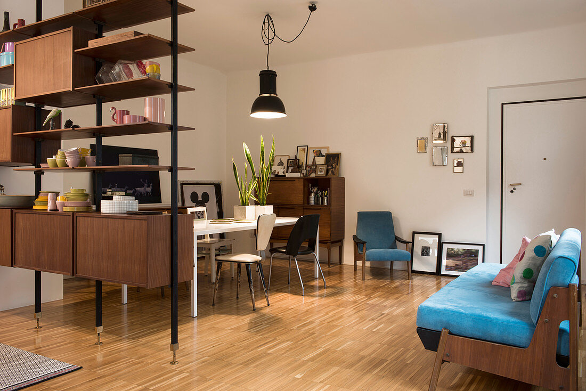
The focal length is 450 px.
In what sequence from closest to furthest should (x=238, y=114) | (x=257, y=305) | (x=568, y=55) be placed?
(x=257, y=305) < (x=568, y=55) < (x=238, y=114)

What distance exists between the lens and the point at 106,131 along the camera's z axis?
10.8 ft

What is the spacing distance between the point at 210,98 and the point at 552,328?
6.64 meters

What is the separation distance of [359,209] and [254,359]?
4.17m

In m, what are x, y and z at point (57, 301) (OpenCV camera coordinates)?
(-2.43, 1.09, 4.64)

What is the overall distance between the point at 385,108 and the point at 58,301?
4967 millimetres

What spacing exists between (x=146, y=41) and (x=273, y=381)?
7.70 feet

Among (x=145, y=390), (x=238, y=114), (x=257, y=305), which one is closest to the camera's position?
(x=145, y=390)

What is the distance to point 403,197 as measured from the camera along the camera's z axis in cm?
660

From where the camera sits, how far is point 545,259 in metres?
2.75

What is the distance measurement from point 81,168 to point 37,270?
112cm

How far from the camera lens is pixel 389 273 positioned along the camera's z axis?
639 centimetres

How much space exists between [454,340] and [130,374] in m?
1.98

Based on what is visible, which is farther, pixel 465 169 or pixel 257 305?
pixel 465 169

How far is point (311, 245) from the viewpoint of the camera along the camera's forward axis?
5.58 meters

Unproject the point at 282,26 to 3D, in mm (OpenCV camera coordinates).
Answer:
(-139, -2149, 5695)

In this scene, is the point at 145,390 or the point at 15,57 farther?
the point at 15,57

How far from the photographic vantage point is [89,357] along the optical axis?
3.10 meters

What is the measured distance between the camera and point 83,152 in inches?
138

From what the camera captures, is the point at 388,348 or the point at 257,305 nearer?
the point at 388,348

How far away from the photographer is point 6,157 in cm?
377

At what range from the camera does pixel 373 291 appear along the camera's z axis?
5223mm

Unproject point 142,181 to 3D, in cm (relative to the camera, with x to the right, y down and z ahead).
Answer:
(-215, -20, 640)
